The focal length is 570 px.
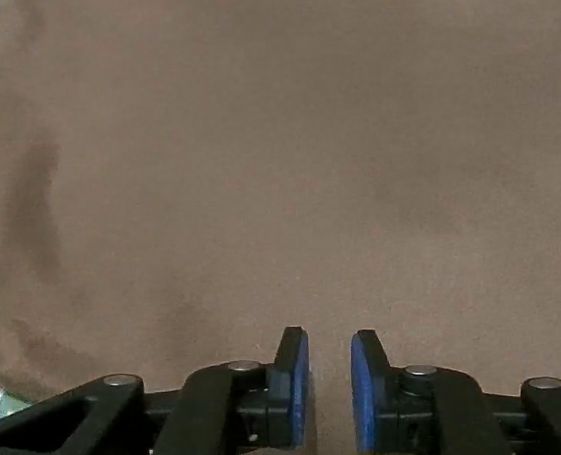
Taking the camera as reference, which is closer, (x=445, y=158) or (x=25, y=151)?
(x=445, y=158)

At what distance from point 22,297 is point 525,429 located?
0.195 meters

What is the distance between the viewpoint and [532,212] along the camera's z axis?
19.6 cm

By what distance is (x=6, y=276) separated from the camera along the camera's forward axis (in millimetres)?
220

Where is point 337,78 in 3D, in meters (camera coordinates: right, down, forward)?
(0.024, -0.065, 0.244)

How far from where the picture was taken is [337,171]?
0.219 metres

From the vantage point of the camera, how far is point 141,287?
0.685 ft

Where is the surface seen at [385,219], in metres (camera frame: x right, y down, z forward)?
(0.038, -0.003, 0.205)

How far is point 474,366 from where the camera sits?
0.173 m

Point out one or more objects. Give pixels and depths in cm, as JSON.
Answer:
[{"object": "brown garment", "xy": [383, 108], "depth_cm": 23.1}]

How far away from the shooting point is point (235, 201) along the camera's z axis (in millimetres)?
221

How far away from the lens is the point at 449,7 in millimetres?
256

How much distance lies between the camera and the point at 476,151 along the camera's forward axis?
0.213 meters

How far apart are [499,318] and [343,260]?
0.057 metres

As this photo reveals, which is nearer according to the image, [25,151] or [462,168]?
[462,168]

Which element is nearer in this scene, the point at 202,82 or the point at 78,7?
the point at 202,82

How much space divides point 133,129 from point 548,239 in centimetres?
17.9
